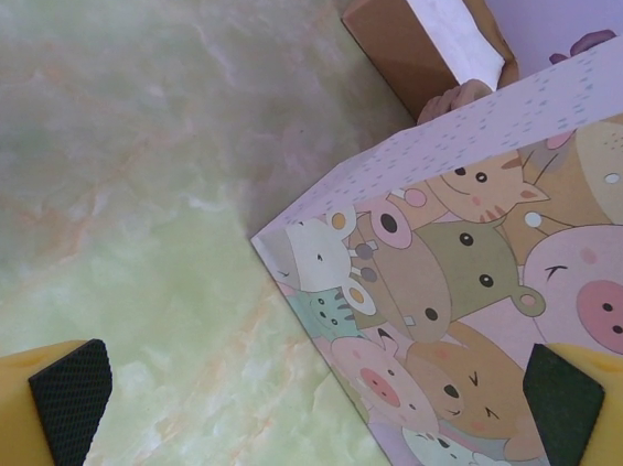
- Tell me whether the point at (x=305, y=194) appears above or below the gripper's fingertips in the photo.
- above
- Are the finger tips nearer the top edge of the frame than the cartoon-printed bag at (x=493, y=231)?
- no
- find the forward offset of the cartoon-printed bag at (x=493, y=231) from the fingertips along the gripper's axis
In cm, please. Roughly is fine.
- 5 centimeters
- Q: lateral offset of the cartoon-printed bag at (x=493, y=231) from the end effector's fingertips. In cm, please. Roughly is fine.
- 6 centimeters right
